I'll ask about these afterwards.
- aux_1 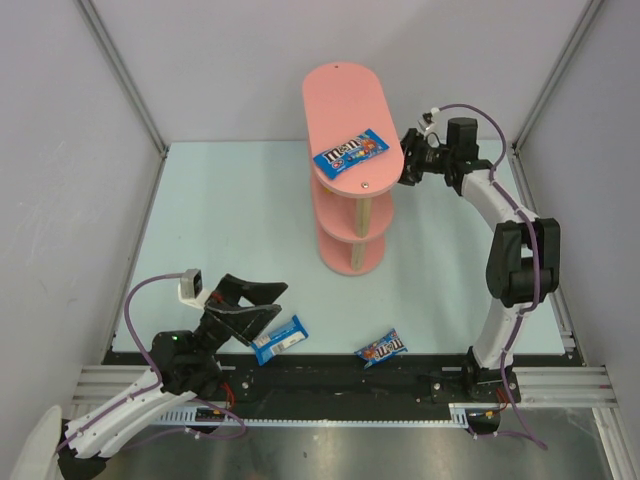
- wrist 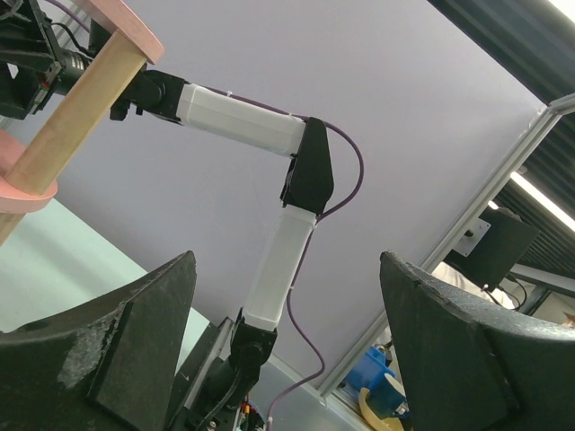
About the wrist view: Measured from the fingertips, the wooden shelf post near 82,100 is 235 mm away.
